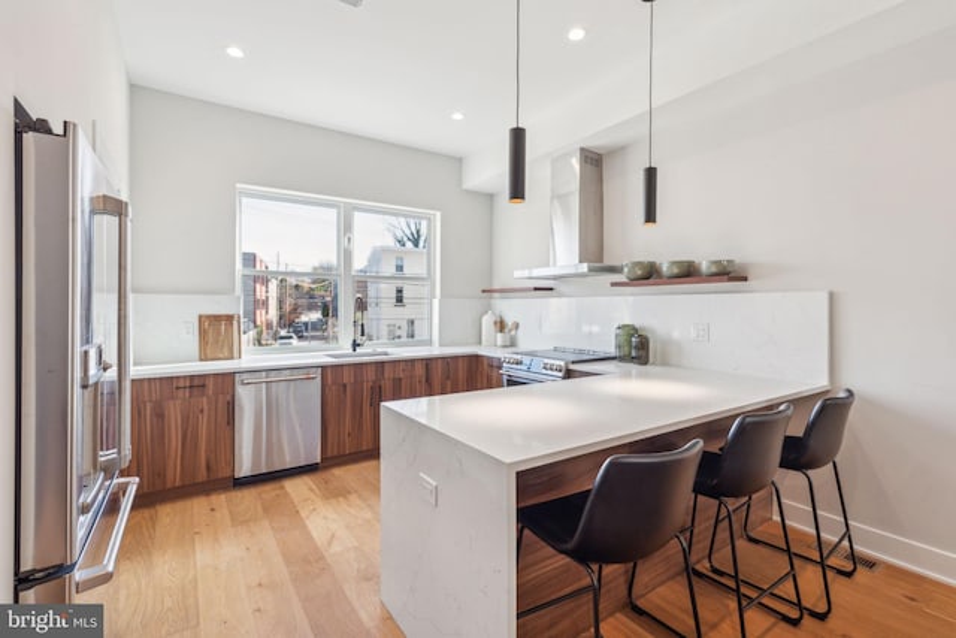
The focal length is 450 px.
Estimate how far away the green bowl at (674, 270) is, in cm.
294.3
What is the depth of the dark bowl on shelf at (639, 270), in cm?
317.0
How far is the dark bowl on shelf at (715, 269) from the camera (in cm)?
276.4
